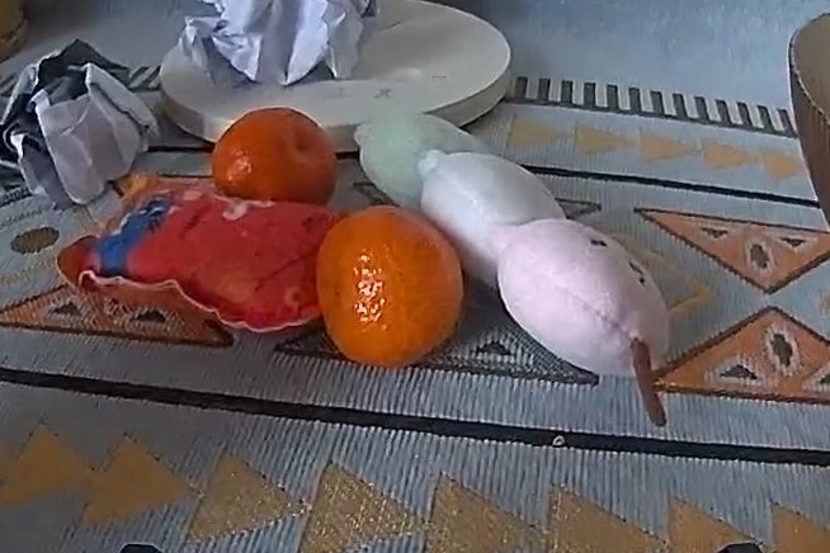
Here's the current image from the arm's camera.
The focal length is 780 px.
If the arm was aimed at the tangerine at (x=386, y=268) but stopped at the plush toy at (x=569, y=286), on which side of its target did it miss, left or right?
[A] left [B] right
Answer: B
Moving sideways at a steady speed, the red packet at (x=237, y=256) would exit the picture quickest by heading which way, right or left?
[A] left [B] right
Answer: A
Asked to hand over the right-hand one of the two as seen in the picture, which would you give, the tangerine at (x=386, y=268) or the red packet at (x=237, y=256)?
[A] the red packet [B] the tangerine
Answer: B
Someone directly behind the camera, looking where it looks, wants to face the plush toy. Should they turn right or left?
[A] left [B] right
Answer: B
